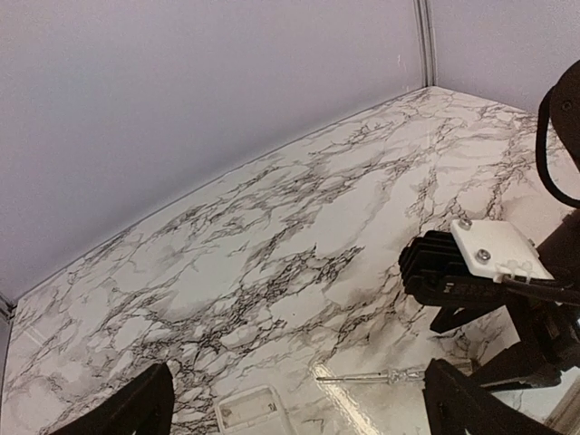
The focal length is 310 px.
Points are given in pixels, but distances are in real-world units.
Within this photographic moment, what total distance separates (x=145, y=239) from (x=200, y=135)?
0.22 metres

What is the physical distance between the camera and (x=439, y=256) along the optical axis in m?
0.13

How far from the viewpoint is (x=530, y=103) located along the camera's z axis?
1.745ft

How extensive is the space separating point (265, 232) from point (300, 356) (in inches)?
7.32

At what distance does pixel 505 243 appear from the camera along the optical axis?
0.13 meters

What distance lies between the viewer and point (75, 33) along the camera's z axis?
1.136 feet

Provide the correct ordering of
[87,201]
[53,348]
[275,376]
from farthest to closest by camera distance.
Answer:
1. [87,201]
2. [53,348]
3. [275,376]

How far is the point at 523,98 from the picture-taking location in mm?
542

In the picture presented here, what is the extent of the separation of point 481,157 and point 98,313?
0.62 metres

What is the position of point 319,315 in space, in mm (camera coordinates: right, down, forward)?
(23, 88, 284)

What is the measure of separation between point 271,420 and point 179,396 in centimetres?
10.1

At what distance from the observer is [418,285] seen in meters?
0.13

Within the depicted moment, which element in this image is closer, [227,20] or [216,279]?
[216,279]

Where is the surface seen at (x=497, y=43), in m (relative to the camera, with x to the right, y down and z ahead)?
(0.474, -0.424, 0.528)

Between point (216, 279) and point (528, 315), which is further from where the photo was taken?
point (216, 279)

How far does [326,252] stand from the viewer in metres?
0.35

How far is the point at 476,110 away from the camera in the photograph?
562mm

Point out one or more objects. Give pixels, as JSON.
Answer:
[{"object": "clear-handled screwdriver", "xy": [390, 374]}]
